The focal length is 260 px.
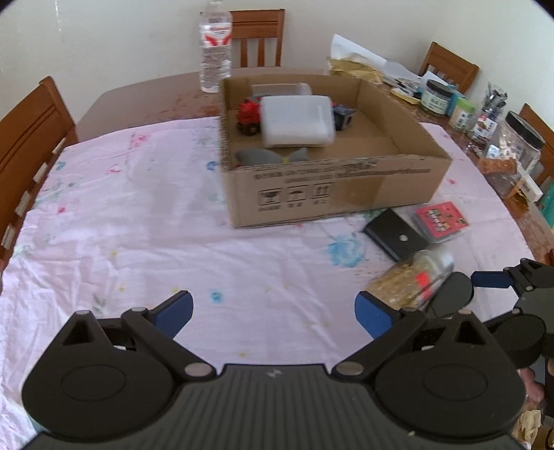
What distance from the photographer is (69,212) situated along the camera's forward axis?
0.835 ft

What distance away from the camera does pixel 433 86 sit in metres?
0.444

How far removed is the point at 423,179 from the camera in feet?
0.803

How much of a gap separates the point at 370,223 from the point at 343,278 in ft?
0.236

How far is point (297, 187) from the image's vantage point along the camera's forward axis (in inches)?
8.75

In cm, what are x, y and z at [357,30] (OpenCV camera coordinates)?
(44.5, -106.6, 100.3)

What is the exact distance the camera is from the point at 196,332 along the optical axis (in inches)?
7.52

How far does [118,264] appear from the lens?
21.8 centimetres

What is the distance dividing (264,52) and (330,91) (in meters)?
0.889

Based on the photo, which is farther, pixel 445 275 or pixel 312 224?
pixel 312 224

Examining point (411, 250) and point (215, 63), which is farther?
point (215, 63)

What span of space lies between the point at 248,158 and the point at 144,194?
0.133 m

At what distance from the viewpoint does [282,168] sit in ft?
0.664

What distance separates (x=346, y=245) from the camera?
0.824 feet

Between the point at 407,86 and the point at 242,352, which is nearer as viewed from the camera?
the point at 242,352

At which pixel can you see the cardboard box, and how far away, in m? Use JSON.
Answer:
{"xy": [332, 187], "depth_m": 0.230}

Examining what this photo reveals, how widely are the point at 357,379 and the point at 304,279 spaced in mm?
171

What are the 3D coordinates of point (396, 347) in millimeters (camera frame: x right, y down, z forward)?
(38, 35, 67)
